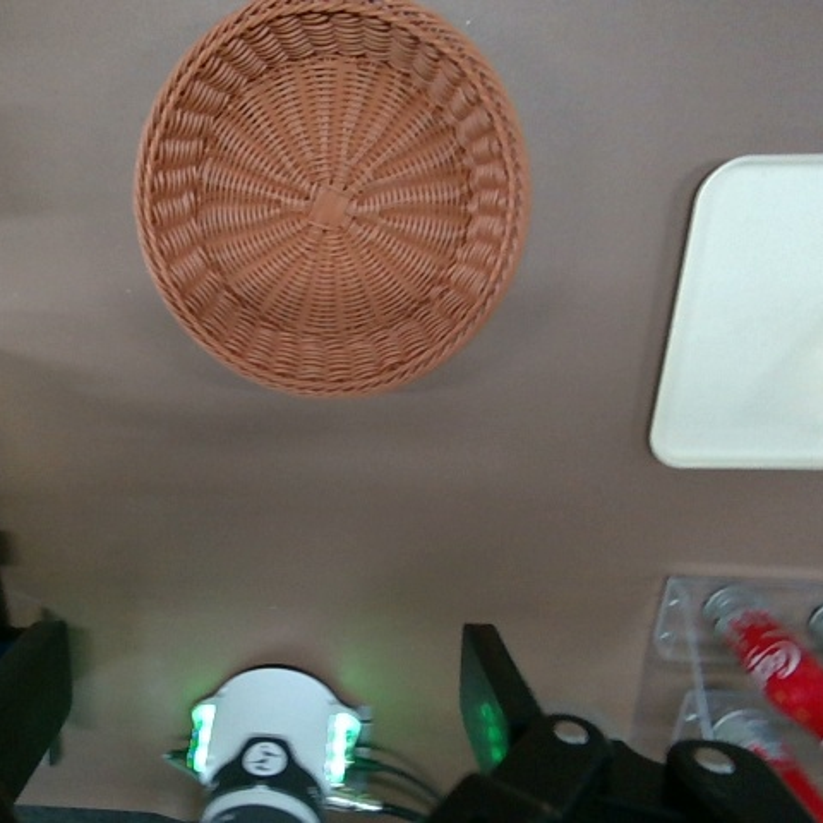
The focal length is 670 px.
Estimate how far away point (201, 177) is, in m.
0.530
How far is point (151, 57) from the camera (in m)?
0.510
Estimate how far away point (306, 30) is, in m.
0.464
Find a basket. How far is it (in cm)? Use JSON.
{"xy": [333, 198], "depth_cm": 52.9}
